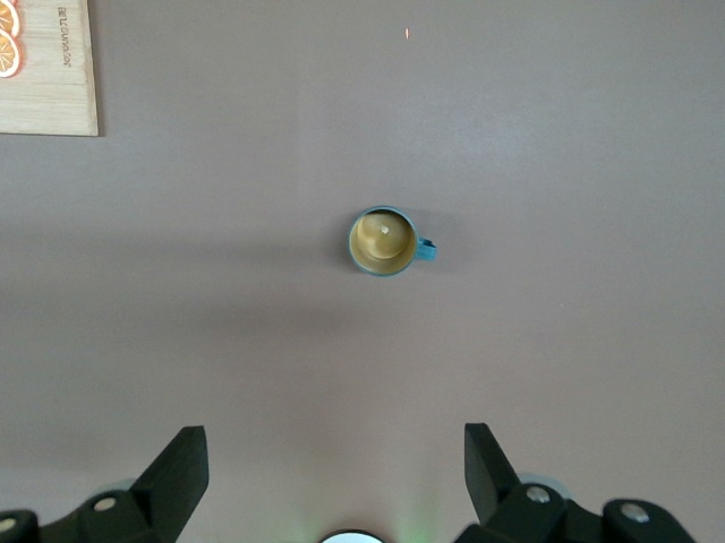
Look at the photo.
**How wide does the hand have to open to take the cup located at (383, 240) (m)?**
Roughly 0.092 m

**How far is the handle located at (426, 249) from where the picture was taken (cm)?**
Roughly 58.7 cm

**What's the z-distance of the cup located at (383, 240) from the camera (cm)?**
Roughly 60.4 cm

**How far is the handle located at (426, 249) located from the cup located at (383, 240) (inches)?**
Roughly 2.4 in

